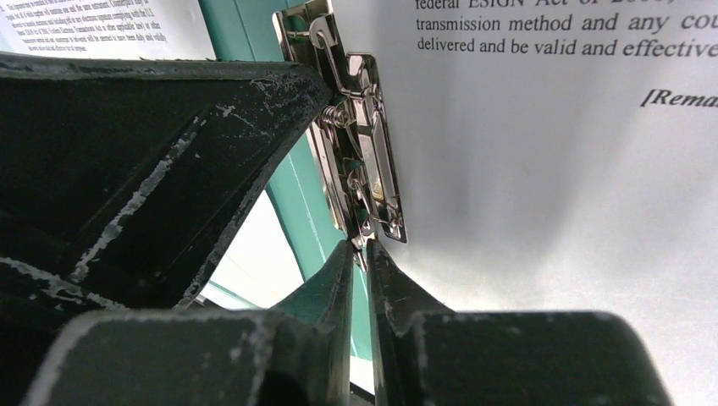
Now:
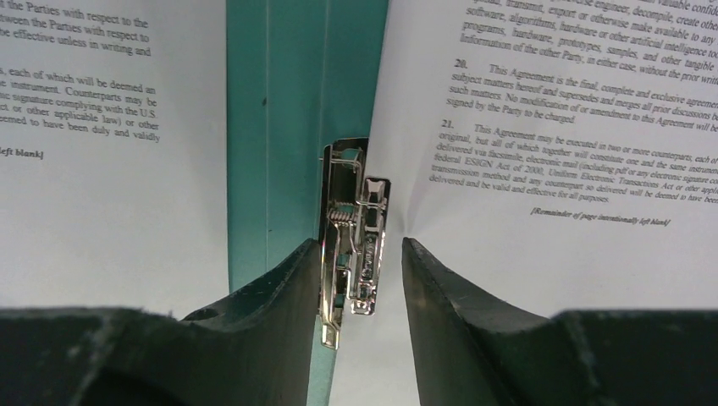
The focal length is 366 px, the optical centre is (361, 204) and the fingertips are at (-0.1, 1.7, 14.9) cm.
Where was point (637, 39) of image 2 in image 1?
out of view
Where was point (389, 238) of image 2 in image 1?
[395, 139]
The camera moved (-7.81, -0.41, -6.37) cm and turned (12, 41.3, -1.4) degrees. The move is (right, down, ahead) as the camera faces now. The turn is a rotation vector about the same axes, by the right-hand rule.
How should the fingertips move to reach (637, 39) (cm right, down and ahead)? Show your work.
In image 1: out of view, so can't triangulate
Depth by eye: about 13.0 cm
Right of the camera: about 10.0 cm
Down from the camera: about -6.0 cm
Offset = (right, down, depth) - fingertips = (10.0, -6.0, 13.0) - (-0.1, 1.7, 14.9) = (10.1, -7.7, -1.9) cm
Between the fingers? no
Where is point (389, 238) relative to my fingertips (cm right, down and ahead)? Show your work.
In image 1: (395, 139)
Lens distortion: small
With the camera's turn undone = (395, 139) rotated by (-12, -41.3, 1.4) degrees = (97, 211)
Disparity in x = 97 - 389 = -292 px
Pixels from centre = 97 - 361 = -264 px
Depth = (focal length * move right - pixels from centre * move ahead) / disparity = (366 * (-7.81) - (-264) * (-6.37)) / (-292) = (-2858.46 - 1681.68) / (-292) = -4540.14 / (-292) = 15.5 cm
Right of the camera = (x - centre x) * depth / focal length = (389 - 361) * 15.5 / 366 = 1.2 cm
Down from the camera = (y - centre y) * depth / focal length = (238 - 204) * 15.5 / 366 = 1.4 cm
Offset = (right, down, depth) - fingertips = (1.2, 1.4, 15.5) - (-0.1, 1.7, 14.9) = (1.3, -0.3, 0.6) cm
Between the fingers? maybe
